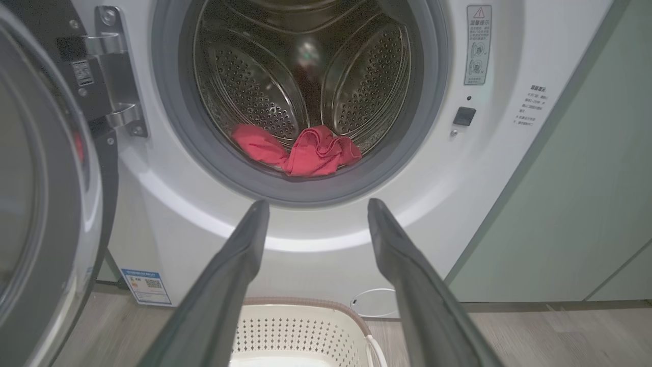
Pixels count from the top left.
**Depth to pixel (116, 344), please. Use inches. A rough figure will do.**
19 inches.

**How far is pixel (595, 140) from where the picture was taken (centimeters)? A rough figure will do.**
35 centimeters.

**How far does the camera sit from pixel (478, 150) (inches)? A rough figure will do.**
13 inches.

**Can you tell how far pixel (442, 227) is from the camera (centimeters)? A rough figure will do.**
41 centimeters.

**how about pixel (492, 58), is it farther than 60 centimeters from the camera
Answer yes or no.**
No.

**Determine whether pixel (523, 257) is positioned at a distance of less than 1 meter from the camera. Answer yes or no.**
Yes.

